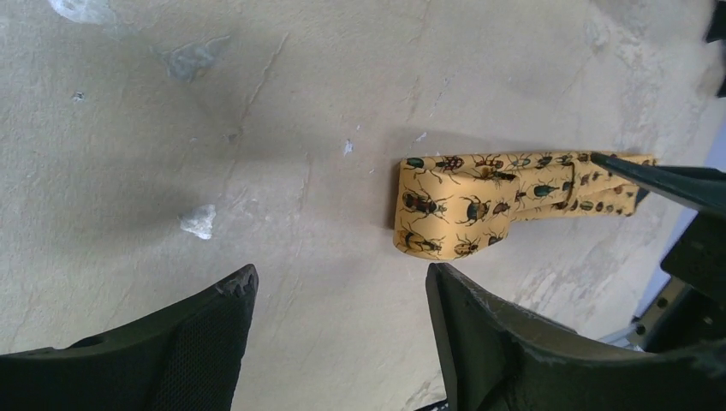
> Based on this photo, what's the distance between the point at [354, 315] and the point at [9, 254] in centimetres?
~17.9 centimetres
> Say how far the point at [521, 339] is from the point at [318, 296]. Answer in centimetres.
~16.7 centimetres
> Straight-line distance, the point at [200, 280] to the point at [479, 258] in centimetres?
~22.3 centimetres
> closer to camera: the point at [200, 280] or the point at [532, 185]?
The point at [200, 280]
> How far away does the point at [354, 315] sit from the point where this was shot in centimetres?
~25.1 centimetres
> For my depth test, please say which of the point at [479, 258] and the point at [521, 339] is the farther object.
The point at [479, 258]
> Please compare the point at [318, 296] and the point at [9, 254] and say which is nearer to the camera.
The point at [9, 254]
